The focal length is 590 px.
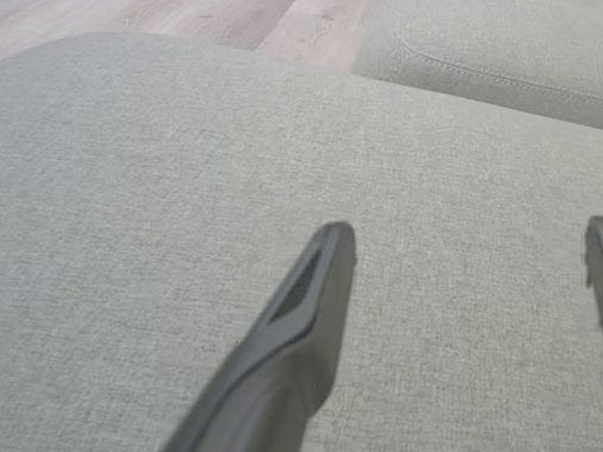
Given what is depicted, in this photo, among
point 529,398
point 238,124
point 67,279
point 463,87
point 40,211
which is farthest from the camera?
point 463,87

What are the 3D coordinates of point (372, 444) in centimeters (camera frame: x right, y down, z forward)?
(2.5, 7.6, 21.0)

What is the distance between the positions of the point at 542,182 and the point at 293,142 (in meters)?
0.153

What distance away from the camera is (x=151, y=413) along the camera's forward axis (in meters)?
0.220

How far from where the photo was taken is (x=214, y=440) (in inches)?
2.76

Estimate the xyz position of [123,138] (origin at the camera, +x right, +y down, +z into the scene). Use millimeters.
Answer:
(-93, -48, 350)

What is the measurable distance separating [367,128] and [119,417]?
0.228 metres

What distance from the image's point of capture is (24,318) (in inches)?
9.84

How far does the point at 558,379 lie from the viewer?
0.227m

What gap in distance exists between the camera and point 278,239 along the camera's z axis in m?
0.286

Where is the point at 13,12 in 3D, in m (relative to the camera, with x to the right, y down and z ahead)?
(-0.570, -0.437, 1.340)

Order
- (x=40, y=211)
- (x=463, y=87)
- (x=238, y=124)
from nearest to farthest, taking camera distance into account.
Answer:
(x=40, y=211) → (x=238, y=124) → (x=463, y=87)

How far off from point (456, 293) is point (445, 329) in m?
0.022

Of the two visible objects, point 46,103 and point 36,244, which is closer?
point 36,244

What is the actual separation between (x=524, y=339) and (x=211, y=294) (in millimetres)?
133

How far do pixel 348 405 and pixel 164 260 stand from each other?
0.340 feet

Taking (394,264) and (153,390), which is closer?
(153,390)

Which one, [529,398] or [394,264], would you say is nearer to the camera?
[529,398]

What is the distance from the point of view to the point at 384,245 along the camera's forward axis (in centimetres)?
28.4

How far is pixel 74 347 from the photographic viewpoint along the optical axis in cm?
23.9

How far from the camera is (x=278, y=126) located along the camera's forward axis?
37.1 cm

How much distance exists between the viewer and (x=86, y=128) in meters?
0.357

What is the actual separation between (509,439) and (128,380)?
0.137 metres
